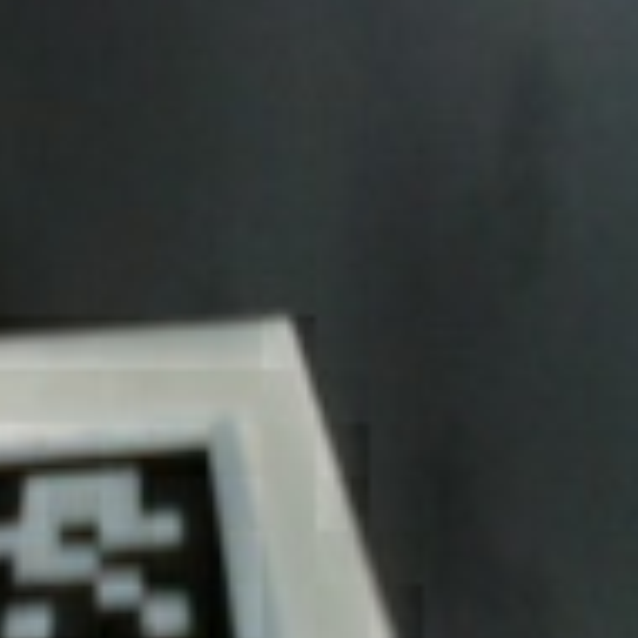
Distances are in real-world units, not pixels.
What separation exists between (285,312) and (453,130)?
0.02 meters

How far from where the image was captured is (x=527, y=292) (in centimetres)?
12.4

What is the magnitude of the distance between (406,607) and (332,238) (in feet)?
0.09

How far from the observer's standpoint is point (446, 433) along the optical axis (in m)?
0.12

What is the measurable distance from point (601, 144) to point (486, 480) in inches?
0.96

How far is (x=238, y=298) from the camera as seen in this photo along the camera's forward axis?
0.375ft

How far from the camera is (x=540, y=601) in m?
0.13

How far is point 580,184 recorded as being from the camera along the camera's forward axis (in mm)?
124

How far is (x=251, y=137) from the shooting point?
11.3 cm

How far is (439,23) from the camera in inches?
4.63

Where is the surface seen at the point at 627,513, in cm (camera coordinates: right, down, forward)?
(3.6, 1.3, 13.1)

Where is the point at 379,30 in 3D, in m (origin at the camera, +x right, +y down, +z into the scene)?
(0.006, -0.017, 0.116)

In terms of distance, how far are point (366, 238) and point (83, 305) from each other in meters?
0.03

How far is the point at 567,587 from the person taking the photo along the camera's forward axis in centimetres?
13.0

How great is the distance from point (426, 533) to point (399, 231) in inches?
0.80

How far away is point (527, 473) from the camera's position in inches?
4.99

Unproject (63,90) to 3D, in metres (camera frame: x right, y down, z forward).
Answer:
(-0.026, -0.013, 0.107)
